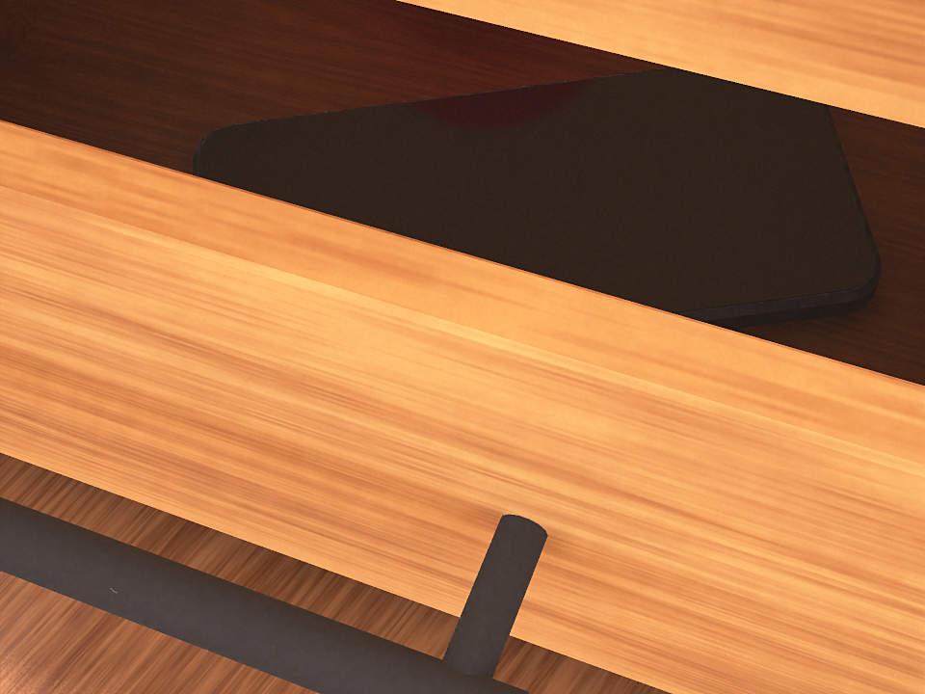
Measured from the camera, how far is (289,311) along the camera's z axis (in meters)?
0.181

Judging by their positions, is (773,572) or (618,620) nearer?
(773,572)

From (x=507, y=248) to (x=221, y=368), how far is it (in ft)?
0.342

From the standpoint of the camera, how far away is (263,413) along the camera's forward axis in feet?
0.701

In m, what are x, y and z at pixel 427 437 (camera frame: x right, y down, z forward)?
(-0.005, 0.013, 0.198)

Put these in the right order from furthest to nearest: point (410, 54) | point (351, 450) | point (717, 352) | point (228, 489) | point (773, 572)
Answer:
point (410, 54) > point (228, 489) > point (351, 450) > point (773, 572) > point (717, 352)

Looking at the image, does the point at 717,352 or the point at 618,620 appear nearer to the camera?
the point at 717,352

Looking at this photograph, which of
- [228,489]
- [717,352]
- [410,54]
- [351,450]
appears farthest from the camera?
[410,54]

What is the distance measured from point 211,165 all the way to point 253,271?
14.4cm

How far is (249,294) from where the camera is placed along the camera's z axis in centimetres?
18.1

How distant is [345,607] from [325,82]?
13.2 centimetres

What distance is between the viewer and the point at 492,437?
0.621 feet

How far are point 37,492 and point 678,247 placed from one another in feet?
0.502

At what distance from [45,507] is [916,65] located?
22.0 centimetres

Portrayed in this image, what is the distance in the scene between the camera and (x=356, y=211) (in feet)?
0.995

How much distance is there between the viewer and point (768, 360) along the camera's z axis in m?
0.163

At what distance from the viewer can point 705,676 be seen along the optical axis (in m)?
0.236

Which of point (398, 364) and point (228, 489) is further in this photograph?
point (228, 489)

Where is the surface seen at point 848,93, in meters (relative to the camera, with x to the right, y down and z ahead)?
(0.044, -0.029, 0.154)

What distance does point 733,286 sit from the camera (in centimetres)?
28.6

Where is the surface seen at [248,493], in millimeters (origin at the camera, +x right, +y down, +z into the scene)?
(-39, 27, 248)

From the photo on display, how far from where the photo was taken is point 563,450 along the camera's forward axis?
184mm

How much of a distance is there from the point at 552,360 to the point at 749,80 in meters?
0.041
